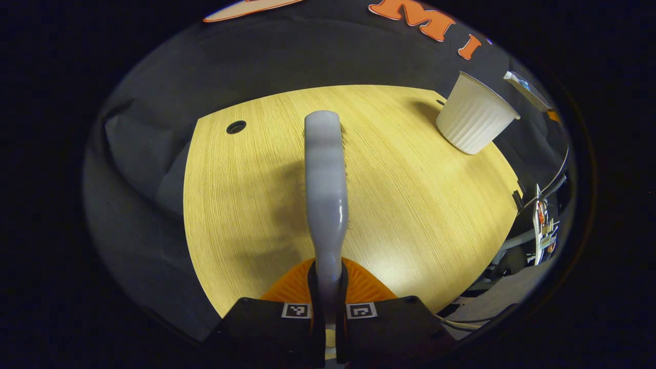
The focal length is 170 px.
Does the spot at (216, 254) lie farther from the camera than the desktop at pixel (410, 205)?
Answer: no
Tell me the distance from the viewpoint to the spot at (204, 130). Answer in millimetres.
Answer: 248mm
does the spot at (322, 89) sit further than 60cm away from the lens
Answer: no
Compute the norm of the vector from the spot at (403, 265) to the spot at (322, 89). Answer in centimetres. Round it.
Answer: 42cm
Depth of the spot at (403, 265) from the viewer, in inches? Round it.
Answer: 6in
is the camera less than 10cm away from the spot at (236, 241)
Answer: no
